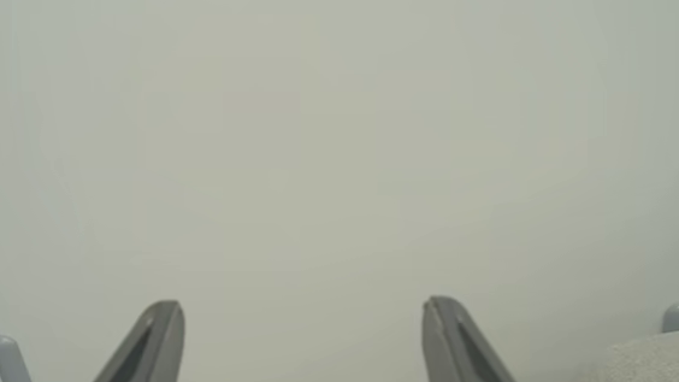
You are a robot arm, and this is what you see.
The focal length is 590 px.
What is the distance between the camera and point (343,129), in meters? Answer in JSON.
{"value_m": 0.733}
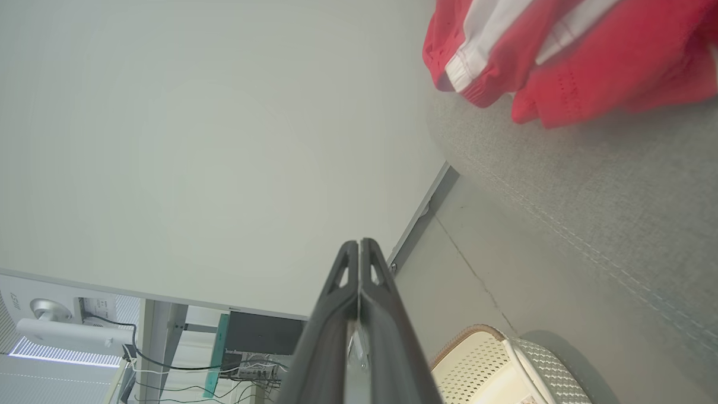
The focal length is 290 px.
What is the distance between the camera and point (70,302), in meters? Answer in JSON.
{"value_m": 1.018}
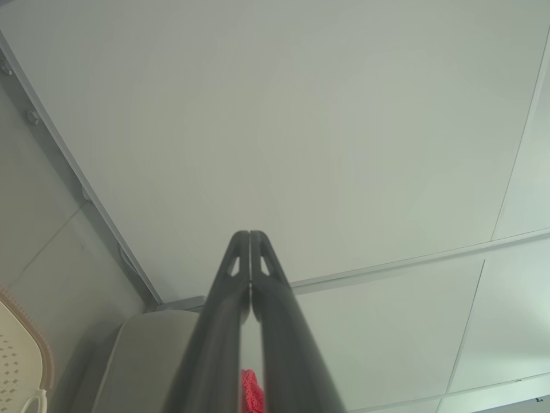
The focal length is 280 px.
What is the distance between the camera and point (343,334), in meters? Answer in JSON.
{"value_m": 1.172}
